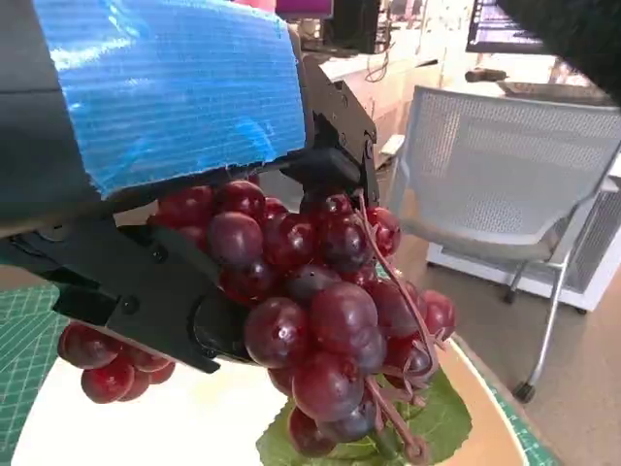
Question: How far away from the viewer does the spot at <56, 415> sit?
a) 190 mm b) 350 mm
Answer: a

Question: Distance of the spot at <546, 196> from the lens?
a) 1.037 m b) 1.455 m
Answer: a

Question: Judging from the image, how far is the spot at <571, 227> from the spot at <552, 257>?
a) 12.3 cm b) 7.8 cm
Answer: a

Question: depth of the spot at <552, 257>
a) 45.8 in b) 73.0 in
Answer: a

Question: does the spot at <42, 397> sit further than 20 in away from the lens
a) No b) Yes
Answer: a

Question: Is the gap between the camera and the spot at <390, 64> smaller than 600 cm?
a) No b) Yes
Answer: b

